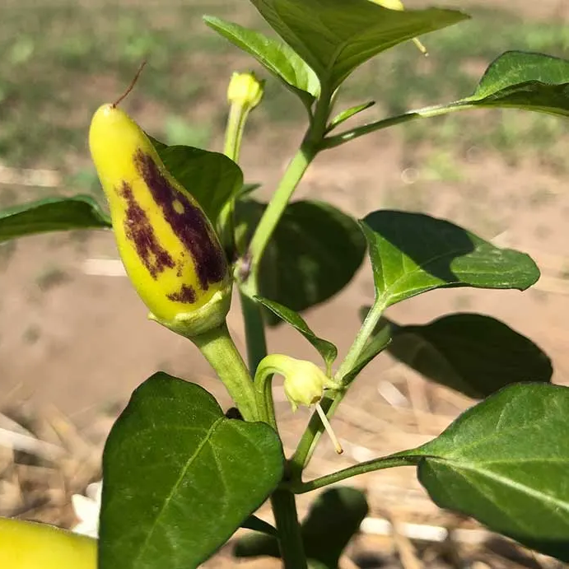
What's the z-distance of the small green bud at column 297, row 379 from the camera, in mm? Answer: 241
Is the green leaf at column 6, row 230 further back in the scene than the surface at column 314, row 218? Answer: no
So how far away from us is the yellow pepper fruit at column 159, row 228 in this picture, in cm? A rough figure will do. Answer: 24
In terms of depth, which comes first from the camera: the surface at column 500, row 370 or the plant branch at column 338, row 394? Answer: plant branch at column 338, row 394
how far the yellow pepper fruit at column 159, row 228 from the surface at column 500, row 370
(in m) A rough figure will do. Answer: 0.13
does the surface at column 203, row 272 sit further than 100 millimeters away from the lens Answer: yes
